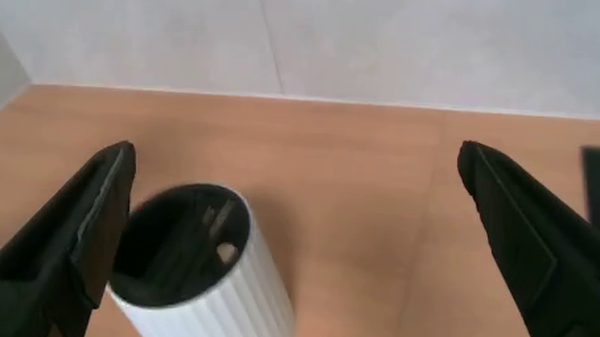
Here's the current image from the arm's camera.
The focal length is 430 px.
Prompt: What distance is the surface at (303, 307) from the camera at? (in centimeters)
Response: 55.1 centimeters.

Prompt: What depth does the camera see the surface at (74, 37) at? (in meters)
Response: 0.980 meters.

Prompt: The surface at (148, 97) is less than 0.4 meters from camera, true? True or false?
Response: False.

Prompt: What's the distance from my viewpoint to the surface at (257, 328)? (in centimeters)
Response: 41.5 centimeters.

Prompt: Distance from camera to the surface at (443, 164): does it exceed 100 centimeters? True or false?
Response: False.

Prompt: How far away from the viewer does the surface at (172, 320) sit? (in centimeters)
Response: 35.0 centimeters.

